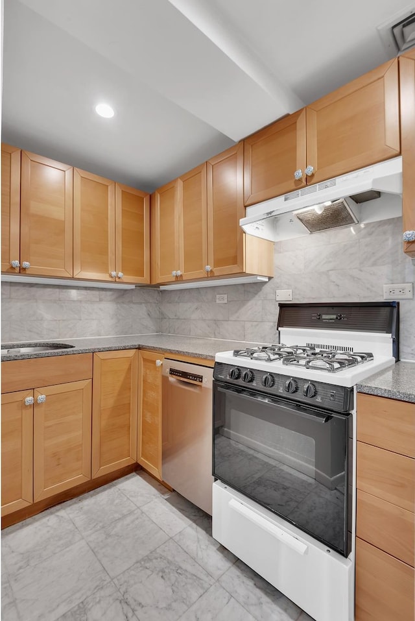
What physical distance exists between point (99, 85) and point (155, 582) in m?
2.53

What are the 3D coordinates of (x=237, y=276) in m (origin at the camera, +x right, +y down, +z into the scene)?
(0.20, -0.23, 2.27)

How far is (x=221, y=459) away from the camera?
1726 millimetres

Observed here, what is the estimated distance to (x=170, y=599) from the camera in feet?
4.80

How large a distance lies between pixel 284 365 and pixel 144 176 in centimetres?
221

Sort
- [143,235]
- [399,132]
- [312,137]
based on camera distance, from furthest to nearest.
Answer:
[143,235], [312,137], [399,132]

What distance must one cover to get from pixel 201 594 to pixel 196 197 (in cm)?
229

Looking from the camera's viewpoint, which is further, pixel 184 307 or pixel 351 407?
pixel 184 307

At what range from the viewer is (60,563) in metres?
1.65

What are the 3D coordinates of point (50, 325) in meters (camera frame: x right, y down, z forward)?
(-1.22, 0.12, 2.59)

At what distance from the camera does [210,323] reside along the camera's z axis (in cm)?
279

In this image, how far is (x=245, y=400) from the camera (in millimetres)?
1604

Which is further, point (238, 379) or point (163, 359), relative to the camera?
point (163, 359)

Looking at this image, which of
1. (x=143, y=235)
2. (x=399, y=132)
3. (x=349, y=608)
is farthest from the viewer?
(x=143, y=235)

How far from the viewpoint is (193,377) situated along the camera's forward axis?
194 centimetres

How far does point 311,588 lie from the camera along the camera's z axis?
4.37 feet

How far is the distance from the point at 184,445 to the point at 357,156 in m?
1.81

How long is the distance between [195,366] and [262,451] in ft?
1.97

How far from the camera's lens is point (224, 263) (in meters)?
2.22

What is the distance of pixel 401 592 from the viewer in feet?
3.85

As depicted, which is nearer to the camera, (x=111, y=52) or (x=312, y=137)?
(x=111, y=52)

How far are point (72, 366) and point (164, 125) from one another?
1.67m

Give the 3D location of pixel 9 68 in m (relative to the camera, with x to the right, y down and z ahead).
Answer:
(-1.01, -1.24, 1.70)
